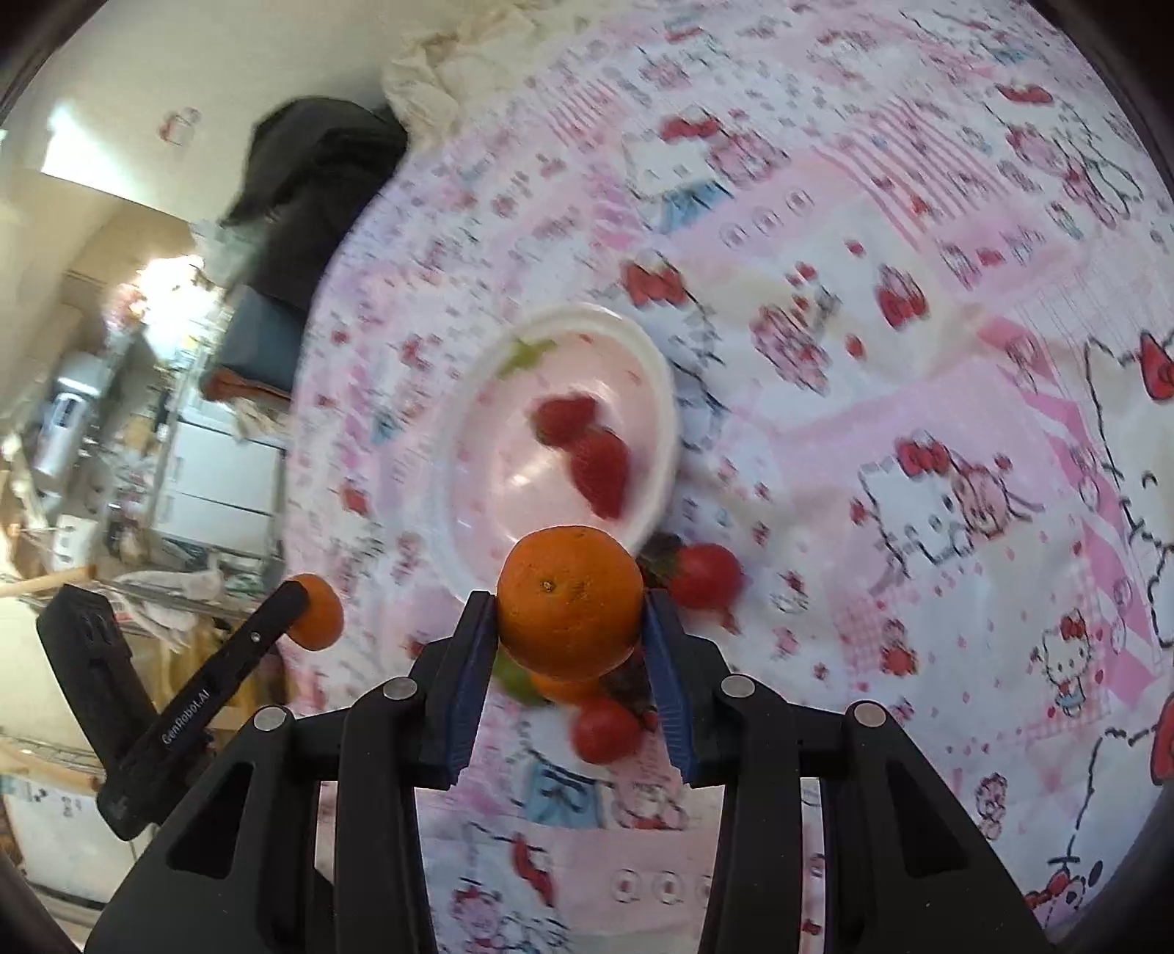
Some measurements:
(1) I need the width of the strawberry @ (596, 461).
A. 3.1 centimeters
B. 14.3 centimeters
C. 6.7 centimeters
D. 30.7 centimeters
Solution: A
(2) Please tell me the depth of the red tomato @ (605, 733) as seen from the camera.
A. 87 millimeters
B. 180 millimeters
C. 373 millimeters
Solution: B
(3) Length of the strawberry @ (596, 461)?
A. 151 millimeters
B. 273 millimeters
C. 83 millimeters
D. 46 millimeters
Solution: D
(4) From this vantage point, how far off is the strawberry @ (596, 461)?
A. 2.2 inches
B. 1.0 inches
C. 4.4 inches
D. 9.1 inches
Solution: D
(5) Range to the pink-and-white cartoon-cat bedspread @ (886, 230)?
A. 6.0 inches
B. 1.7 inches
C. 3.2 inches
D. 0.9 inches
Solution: A
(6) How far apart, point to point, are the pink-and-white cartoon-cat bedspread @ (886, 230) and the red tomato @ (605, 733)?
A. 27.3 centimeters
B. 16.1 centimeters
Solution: A
